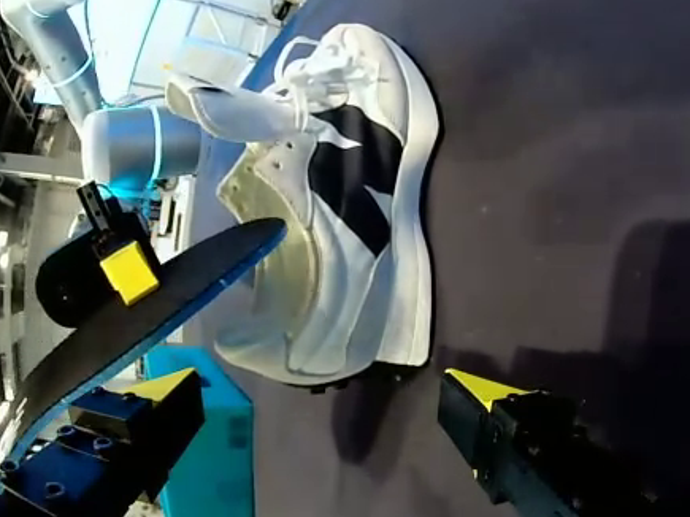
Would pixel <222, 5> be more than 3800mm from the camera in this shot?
Nope.
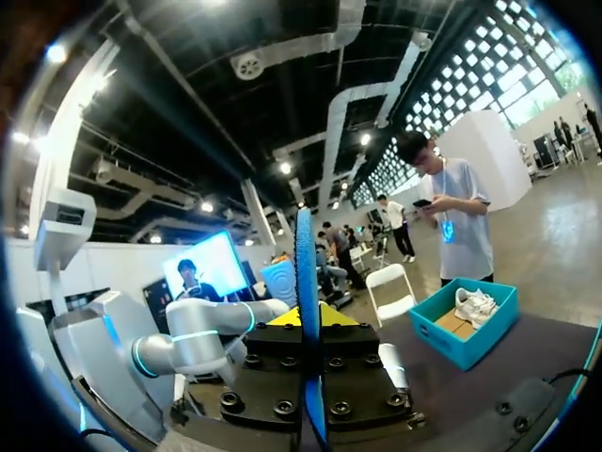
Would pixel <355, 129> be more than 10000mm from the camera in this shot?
Nope.
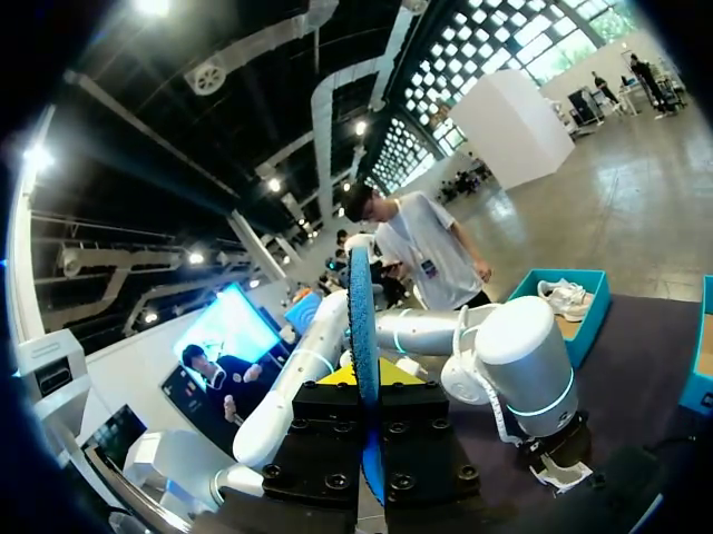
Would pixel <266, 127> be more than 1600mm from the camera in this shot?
Yep.
